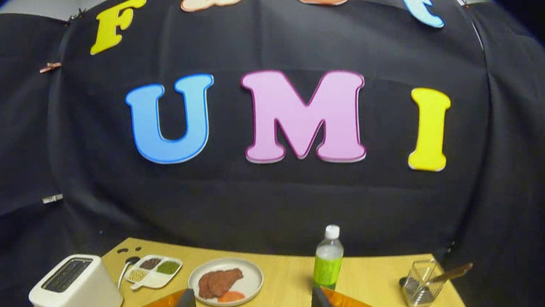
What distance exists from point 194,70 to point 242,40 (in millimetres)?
181

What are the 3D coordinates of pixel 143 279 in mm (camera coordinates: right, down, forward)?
(-355, 377, 491)

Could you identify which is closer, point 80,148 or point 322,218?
point 322,218

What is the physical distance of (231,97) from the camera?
67.8 cm

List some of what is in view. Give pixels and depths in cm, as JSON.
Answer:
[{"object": "round plate", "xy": [226, 283], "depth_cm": 50.0}, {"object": "booth wall", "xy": [249, 204], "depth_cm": 70.9}, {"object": "bottle", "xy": [329, 259], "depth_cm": 42.6}, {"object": "cup", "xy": [422, 285], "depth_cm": 36.9}, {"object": "toaster", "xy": [77, 292], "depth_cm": 25.2}]

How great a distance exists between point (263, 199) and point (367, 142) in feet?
1.195

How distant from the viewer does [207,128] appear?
0.698 meters

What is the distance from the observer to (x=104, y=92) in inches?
29.20

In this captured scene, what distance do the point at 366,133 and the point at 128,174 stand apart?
81.5 cm

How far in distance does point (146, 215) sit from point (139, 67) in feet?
2.069

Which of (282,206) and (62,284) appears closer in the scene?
(62,284)

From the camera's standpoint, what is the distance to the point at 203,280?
0.507m

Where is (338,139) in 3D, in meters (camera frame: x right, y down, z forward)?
(0.185, -0.050, 0.655)

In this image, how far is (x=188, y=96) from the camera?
69.3 centimetres

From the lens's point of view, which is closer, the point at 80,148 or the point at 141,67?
the point at 141,67

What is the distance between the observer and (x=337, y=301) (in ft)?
0.352

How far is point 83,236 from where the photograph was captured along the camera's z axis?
78.8cm

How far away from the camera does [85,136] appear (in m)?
0.777
